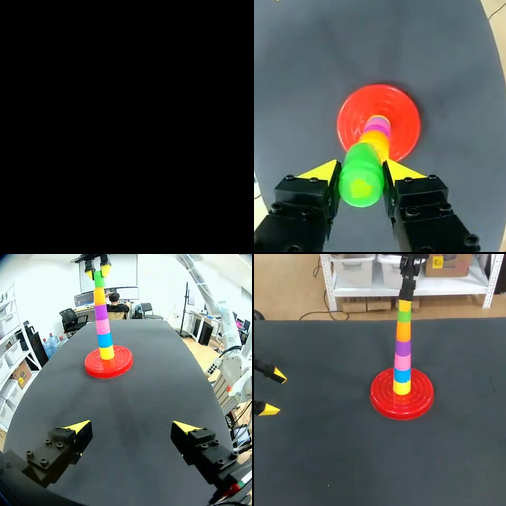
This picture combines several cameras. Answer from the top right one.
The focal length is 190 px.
the green cylinder at (361,184) distance from the surface at (413,81)	320 millimeters.
the green cylinder at (361,184) observed depth	95 millimeters.
distance from camera to the surface at (309,34)	377 millimeters.
the surface at (308,107) depth value	395 millimeters.
